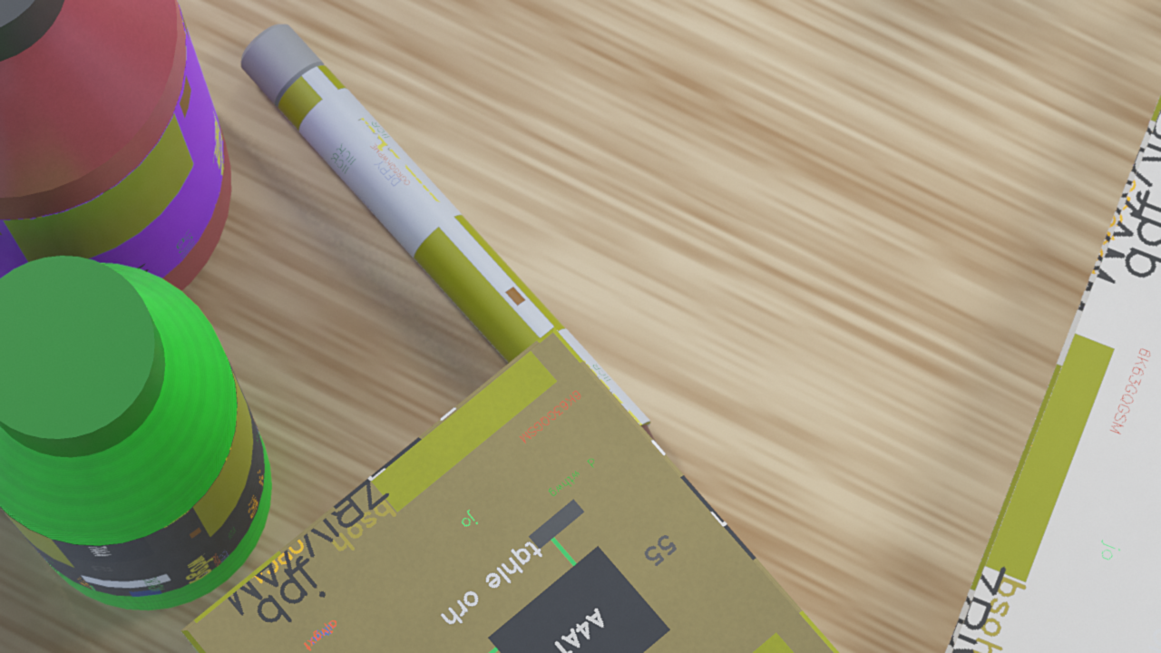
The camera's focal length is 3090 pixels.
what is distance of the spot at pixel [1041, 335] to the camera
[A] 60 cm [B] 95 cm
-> [A]
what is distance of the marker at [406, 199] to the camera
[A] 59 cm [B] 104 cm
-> [A]
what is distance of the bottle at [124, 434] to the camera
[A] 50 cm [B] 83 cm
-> [A]
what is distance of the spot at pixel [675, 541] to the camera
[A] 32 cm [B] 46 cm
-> [B]
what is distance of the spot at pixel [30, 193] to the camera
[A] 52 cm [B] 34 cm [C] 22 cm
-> [A]
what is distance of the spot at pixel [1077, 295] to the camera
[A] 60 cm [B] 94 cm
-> [A]
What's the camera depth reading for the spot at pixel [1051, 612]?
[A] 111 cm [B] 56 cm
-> [B]
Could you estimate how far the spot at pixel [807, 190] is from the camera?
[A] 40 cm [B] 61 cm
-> [B]
